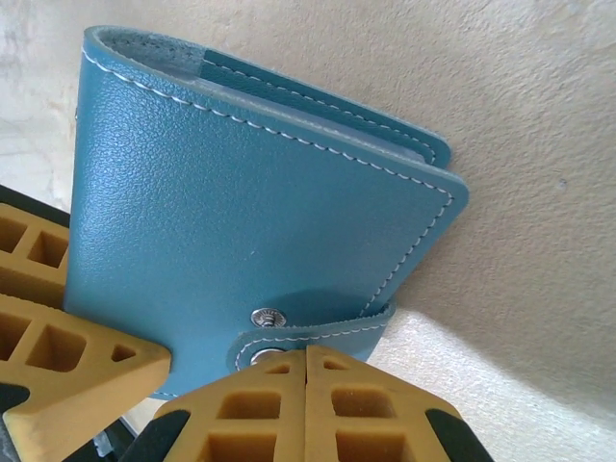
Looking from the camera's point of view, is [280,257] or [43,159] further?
[43,159]

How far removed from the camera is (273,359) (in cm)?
8.4

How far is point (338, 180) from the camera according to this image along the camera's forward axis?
0.068 m

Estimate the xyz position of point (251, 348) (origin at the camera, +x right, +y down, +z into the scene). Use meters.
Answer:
(-0.013, 0.029, 0.090)

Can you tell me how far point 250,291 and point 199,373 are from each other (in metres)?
0.041

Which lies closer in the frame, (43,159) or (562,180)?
(562,180)

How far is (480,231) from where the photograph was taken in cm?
8.8

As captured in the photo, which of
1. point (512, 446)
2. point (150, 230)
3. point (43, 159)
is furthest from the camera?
point (43, 159)

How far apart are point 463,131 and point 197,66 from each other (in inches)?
2.31

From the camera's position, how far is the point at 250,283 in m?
0.085

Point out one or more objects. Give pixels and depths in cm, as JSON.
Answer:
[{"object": "blue wallet", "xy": [250, 192], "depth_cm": 7.0}]

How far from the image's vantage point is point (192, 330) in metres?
0.097

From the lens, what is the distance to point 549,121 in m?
0.074

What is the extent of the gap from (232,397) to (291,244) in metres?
0.031

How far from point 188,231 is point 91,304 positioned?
0.037 m

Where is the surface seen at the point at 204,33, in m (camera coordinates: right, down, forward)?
(-0.035, -0.068, 0.132)

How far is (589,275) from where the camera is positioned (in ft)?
0.250

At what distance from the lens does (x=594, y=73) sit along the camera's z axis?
6.8cm
